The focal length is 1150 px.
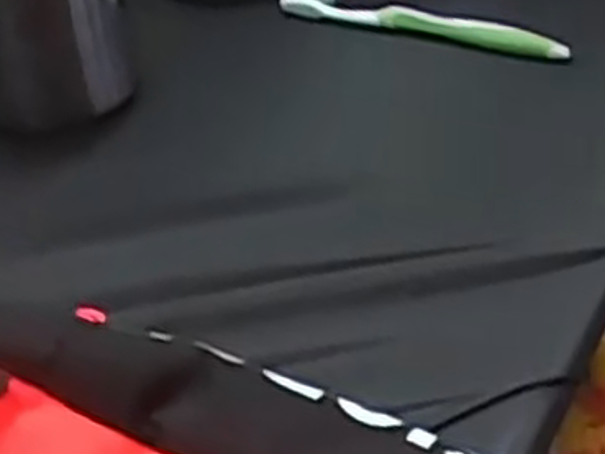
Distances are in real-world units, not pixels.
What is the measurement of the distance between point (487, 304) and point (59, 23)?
0.286 metres

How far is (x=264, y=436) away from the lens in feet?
1.315

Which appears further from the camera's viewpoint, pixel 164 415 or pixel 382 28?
pixel 382 28

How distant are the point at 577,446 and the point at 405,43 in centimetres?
31.7

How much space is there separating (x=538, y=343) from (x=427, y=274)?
0.189ft

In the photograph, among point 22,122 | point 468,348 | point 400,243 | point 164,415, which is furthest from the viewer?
point 22,122

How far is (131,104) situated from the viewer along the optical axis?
0.670 metres

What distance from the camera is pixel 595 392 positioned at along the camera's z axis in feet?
2.522

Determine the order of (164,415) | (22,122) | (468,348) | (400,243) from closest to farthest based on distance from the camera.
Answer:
(164,415)
(468,348)
(400,243)
(22,122)

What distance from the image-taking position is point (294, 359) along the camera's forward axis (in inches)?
18.93

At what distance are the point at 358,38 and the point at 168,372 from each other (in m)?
0.344

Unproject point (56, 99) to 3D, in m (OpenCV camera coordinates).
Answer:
(-0.135, -0.071, 0.642)

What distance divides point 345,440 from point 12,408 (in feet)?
0.376

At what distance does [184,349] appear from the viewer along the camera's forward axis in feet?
1.385

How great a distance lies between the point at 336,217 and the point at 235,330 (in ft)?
0.278

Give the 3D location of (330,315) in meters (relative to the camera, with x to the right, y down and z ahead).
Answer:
(0.012, 0.037, 0.492)

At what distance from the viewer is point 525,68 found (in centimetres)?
65.5

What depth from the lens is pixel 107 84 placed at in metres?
0.654

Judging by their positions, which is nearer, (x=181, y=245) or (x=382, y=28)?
(x=181, y=245)

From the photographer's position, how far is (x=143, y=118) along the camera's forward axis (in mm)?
671

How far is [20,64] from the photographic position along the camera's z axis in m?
0.627

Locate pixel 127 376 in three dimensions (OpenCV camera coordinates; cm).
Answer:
(-6.2, 5.3, 41.9)

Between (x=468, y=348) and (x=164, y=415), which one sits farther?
(x=468, y=348)
